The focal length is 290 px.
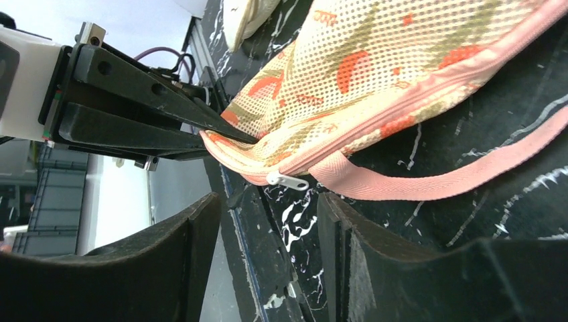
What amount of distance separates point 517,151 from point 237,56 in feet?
1.37

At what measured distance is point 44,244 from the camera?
5.705 ft

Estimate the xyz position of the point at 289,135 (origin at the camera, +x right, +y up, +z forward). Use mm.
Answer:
(3, 18, 181)

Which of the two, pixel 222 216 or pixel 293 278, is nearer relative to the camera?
pixel 293 278

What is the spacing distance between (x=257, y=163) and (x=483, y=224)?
13.2 cm

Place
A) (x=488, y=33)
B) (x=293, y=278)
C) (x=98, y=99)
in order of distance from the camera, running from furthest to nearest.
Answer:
(x=293, y=278) → (x=98, y=99) → (x=488, y=33)

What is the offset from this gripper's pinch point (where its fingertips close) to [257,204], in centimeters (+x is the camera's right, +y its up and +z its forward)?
(-2.6, -3.4, 22.1)

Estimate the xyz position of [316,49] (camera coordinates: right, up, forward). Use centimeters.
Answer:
(2.0, 7.0, 17.9)

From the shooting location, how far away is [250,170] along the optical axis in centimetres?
17.0

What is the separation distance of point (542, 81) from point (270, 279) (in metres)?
0.29

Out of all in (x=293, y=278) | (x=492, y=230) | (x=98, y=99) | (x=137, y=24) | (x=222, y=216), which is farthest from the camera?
(x=137, y=24)

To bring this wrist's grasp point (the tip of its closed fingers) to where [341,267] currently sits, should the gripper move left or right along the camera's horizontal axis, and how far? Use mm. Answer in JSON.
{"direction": "right", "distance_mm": 27}

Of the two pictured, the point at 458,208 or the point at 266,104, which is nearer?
the point at 458,208

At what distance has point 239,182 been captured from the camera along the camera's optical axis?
1.369 feet

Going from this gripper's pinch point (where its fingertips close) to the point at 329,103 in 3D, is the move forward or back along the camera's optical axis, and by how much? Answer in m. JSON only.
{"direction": "forward", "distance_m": 0.043}

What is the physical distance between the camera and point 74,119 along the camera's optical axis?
0.534ft

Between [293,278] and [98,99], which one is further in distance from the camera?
[293,278]

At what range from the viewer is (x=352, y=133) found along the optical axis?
0.496 feet

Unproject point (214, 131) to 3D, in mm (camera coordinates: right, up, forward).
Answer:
(-50, 23, 208)

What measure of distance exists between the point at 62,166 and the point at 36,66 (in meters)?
2.36

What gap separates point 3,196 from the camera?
8.897 ft

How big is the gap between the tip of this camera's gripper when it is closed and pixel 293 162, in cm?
2.4

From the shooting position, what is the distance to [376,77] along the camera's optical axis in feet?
0.56

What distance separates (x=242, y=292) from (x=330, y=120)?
0.29 metres

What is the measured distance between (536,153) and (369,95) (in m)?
0.09

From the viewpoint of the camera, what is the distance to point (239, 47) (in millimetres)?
473

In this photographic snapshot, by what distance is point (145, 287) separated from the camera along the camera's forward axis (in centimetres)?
6.3
